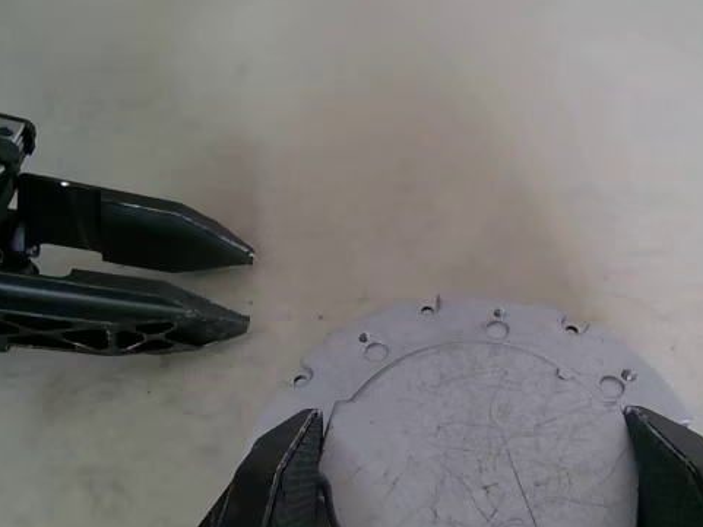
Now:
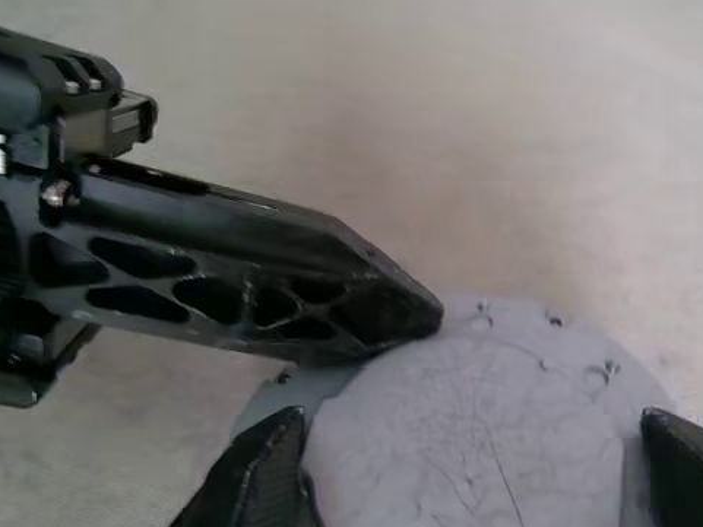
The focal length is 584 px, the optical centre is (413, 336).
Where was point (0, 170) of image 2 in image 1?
moved
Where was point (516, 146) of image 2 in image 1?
[591, 217]
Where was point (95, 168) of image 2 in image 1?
moved
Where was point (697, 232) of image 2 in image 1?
out of view
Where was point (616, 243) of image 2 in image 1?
[688, 307]
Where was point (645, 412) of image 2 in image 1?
on the gripper
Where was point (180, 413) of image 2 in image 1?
hidden
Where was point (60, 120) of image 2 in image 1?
moved
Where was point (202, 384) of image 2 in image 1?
hidden
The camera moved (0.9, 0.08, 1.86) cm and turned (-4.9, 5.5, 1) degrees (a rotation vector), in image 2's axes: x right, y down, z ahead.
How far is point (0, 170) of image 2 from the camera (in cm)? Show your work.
In image 1: it moved, so can't triangulate
Depth ≈ 8.1 cm
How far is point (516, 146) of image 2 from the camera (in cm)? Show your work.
In image 1: (591, 217)
Lens distortion: small
With the camera's turn undone = (591, 217) rotated by (4.9, -5.5, -1) degrees = (532, 165)
Shift in y = 165 - 146 = 19 px
Pixels from centre = 165 - 336 = -171 px
Depth = (focal length * move down - pixels from centre * move ahead) / shift = (584 * 0.08 - (-171) * 1.86) / 19 = (46.72 - (-318.06)) / 19 = 364.78 / 19 = 19.2 cm
